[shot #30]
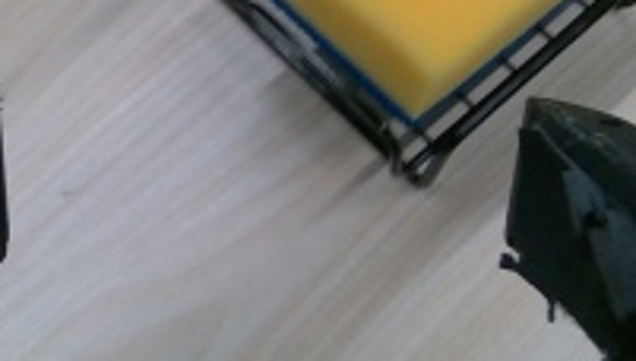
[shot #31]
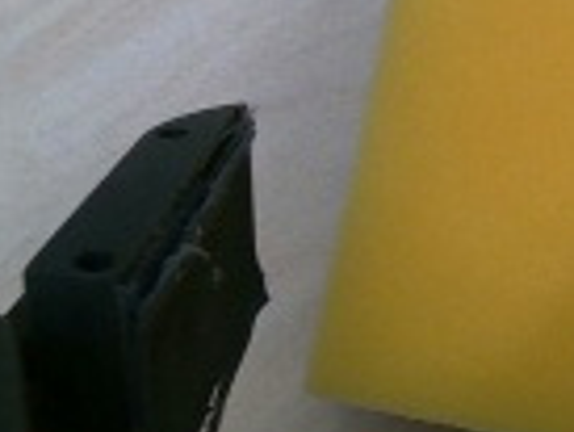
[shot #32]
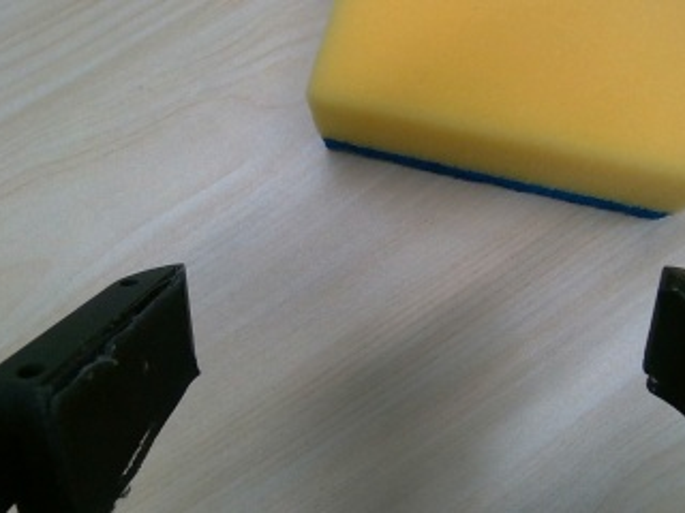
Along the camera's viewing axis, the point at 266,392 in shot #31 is 14 centimeters out.
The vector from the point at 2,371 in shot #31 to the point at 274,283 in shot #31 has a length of 7 centimeters.
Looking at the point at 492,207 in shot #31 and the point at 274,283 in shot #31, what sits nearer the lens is the point at 492,207 in shot #31.
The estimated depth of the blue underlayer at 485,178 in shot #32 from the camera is 14 centimeters.
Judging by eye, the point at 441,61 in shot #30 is 19 centimeters from the camera.
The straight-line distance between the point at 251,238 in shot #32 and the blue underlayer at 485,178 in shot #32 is 8 centimeters.
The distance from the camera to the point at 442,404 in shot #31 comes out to 10 centimeters.
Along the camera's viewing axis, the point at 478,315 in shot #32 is 14 centimeters out.
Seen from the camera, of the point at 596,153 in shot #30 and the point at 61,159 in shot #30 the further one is the point at 61,159 in shot #30.
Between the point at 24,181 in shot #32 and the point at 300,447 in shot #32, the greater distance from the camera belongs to the point at 24,181 in shot #32.
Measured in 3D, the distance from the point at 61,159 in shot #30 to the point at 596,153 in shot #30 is 19 centimeters.
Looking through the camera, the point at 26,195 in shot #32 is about 16 centimeters away.
